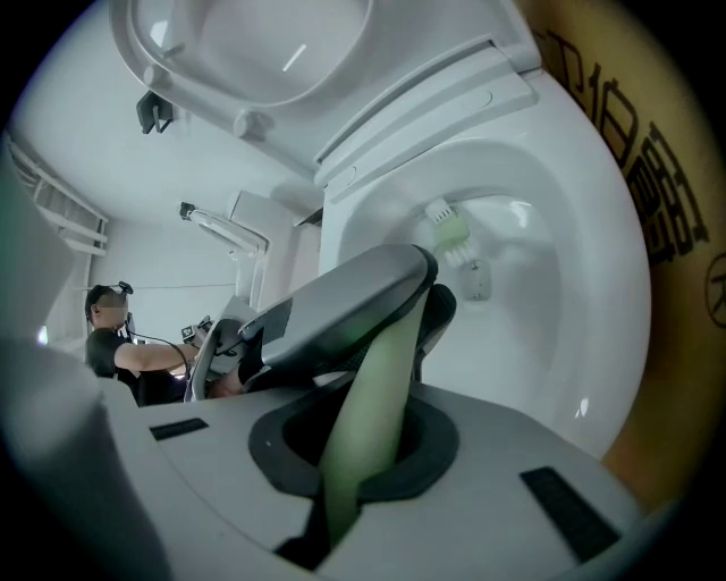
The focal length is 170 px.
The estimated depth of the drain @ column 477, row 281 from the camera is 36 cm.
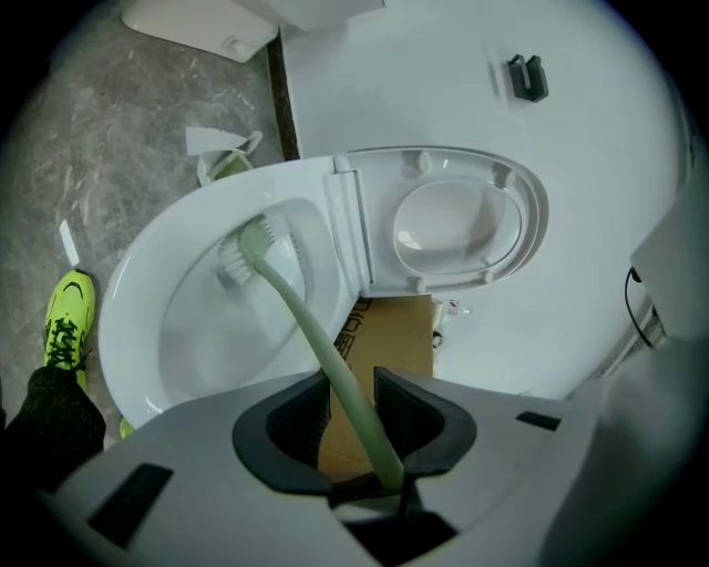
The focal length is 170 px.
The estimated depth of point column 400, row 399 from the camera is 8 cm.
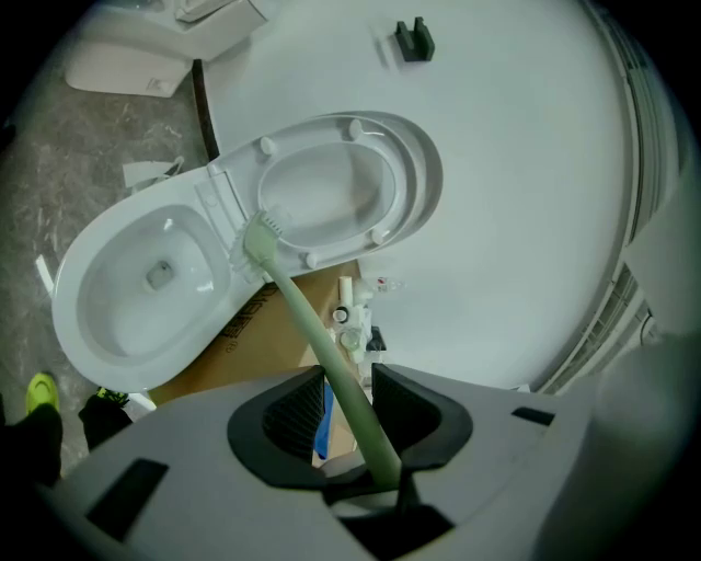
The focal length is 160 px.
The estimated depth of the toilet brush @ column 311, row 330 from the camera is 12 cm.
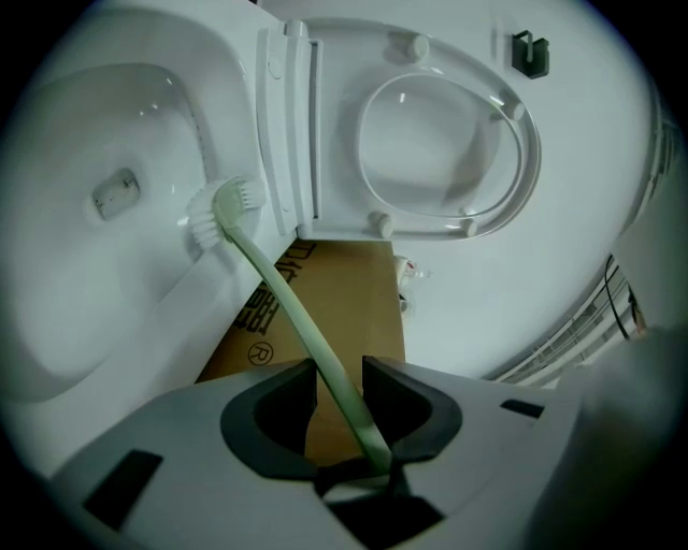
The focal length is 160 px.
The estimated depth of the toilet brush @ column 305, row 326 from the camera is 10 cm.
